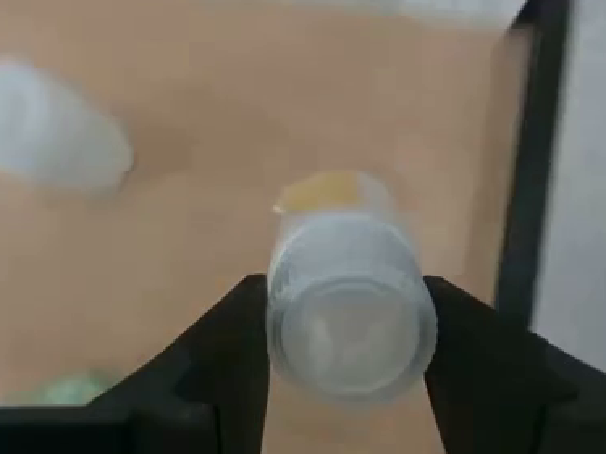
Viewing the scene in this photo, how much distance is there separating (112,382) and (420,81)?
170 mm

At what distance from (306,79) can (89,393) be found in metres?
0.15

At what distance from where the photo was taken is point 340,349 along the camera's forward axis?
97 mm

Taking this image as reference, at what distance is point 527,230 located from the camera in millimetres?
169

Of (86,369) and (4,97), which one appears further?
(86,369)

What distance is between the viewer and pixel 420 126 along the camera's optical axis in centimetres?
20.6

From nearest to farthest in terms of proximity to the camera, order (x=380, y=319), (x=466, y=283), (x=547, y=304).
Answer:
(x=380, y=319), (x=466, y=283), (x=547, y=304)

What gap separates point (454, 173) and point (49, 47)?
0.577 ft

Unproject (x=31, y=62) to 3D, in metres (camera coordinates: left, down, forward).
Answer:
(0.115, -0.070, 0.216)

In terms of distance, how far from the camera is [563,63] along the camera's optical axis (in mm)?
173

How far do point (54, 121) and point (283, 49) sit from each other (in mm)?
98

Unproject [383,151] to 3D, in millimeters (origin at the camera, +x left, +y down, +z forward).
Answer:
(-32, -30, 206)

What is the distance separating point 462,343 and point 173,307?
14.6 centimetres

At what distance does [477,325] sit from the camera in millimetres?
82

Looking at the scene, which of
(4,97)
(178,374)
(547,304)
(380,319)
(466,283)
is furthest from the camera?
(547,304)

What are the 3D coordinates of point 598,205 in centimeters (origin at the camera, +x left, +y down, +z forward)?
(-19.6, -1.4, 34.7)

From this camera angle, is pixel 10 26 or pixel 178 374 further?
pixel 10 26

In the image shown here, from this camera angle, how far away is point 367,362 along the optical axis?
9.8cm

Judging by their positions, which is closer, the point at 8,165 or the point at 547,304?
the point at 8,165

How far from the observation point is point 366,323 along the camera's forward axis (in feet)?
0.31

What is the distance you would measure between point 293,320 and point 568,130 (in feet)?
1.07

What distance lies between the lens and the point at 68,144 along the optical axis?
15.4cm

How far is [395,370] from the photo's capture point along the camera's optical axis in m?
0.10
